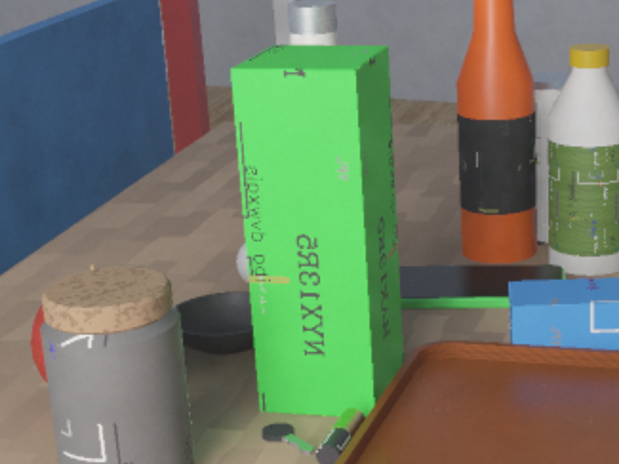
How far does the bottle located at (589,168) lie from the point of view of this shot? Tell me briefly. It's roughly 103.3 centimetres from the lens.
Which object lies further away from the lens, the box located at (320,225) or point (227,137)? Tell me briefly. Point (227,137) is deeper.
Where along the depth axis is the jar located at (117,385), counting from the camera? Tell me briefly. Roughly 74.2 centimetres from the viewpoint.
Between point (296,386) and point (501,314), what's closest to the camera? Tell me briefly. Point (296,386), by the look of it.
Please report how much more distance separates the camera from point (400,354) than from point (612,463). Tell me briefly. My estimate is 13.8 centimetres.
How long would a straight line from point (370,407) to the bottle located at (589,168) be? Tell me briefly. Approximately 29.5 centimetres.
